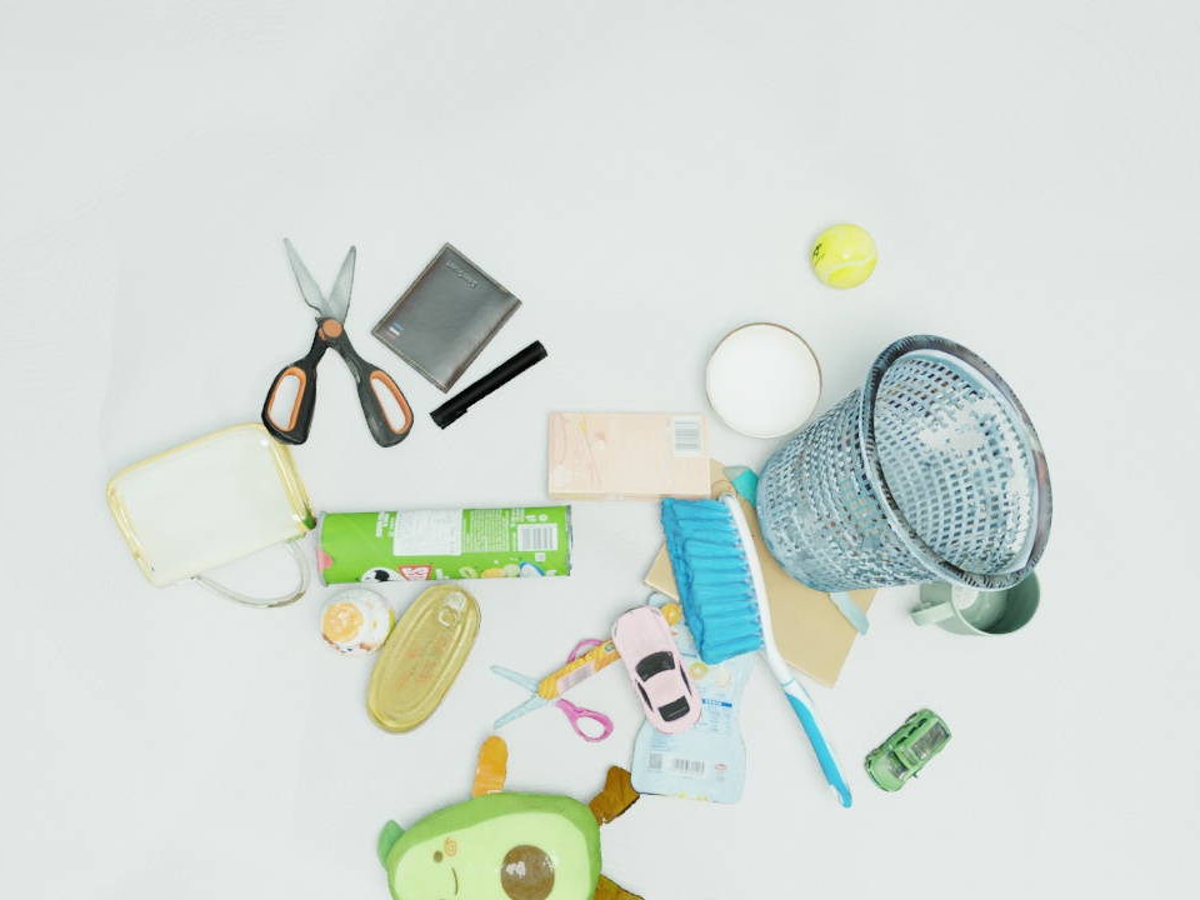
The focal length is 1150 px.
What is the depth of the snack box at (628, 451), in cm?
111.9
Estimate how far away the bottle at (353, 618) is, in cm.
105.1
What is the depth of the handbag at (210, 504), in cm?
108.7
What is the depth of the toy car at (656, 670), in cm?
105.6
